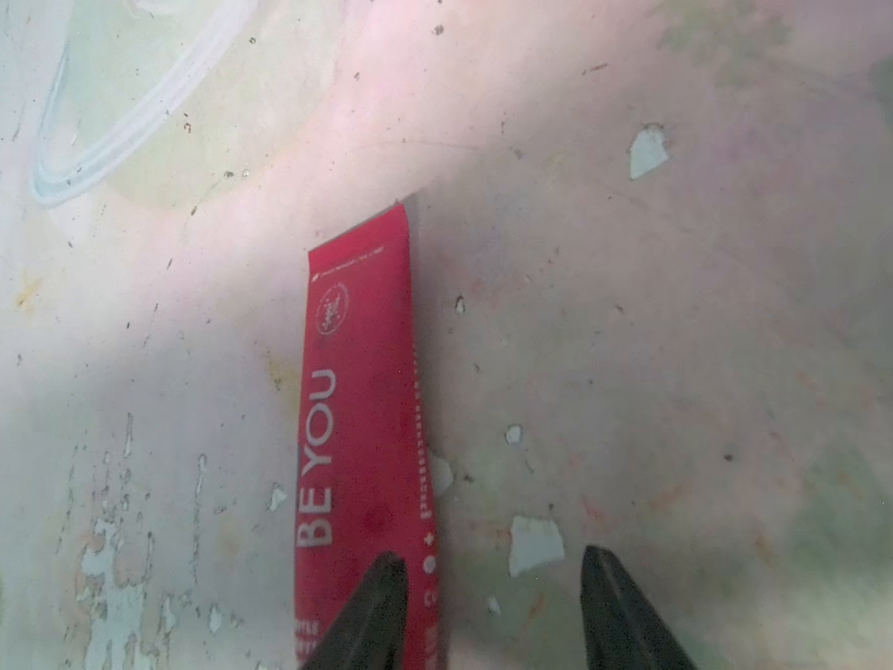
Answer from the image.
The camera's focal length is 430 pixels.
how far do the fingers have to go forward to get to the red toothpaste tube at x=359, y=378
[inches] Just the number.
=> 1.5
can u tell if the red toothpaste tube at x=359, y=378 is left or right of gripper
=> left
